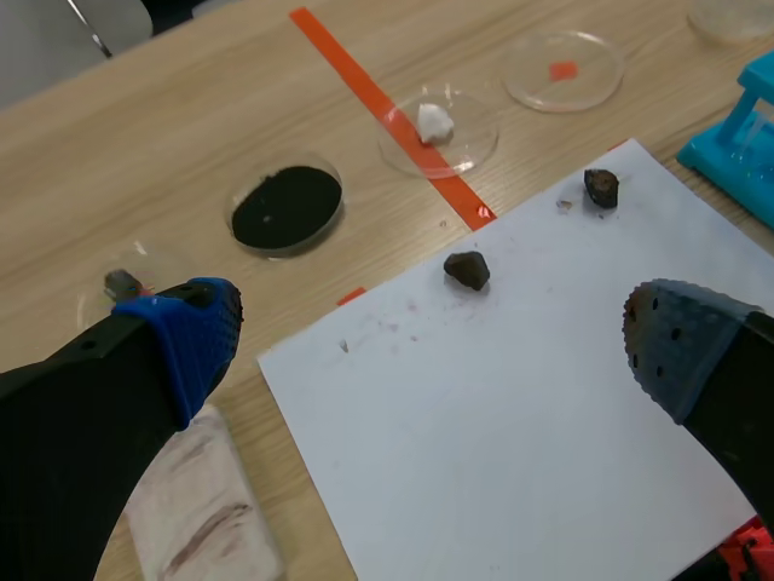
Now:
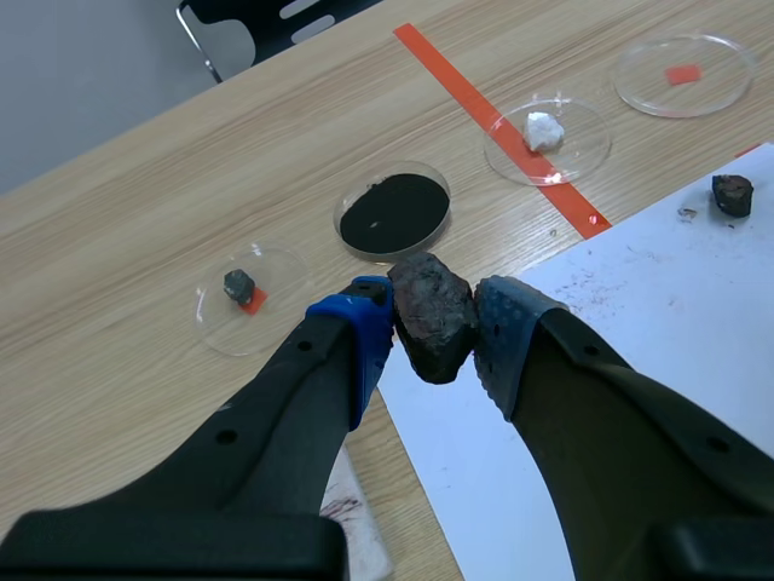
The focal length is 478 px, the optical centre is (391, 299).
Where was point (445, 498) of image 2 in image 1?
[337, 493]
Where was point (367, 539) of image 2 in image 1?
[257, 543]
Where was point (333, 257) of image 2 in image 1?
[224, 254]
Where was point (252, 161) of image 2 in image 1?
[137, 151]
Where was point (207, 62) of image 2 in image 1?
[94, 36]
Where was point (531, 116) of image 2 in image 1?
[422, 108]
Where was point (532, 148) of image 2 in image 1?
[423, 140]
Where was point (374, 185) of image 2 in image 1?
[267, 178]
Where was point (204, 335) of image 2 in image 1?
hidden
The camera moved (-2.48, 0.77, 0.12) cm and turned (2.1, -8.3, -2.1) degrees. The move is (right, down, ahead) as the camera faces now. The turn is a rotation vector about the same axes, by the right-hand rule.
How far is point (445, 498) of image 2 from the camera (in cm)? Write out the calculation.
Match in image 1: (337, 493)
Lens distortion: small
With the camera's turn undone = (337, 493) rotated by (-2.1, 8.3, 2.1) degrees = (399, 511)
Disparity in x = 399 − 445 = -46 px
Pixels from centre = 399 − 391 = 8 px
Depth = (focal length × move right − pixels from centre × move ahead) ÷ disparity = (478 × (-2.48) − 8 × 0.12) ÷ (-46) = (-1185.44 − 0.96) ÷ (-46) = -1186.4 ÷ (-46) = 25.8 cm
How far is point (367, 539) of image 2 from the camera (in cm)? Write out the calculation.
Match in image 1: (257, 543)
Lens distortion: small
With the camera's turn undone = (257, 543) rotated by (-2.1, 8.3, 2.1) degrees = (318, 554)
Disparity in x = 318 − 367 = -49 px
Pixels from centre = 318 − 391 = -73 px
Depth = (focal length × move right − pixels from centre × move ahead) ÷ disparity = (478 × (-2.48) − (-73) × 0.12) ÷ (-49) = (-1185.44 − (-8.76)) ÷ (-49) = -1176.68 ÷ (-49) = 24.0 cm
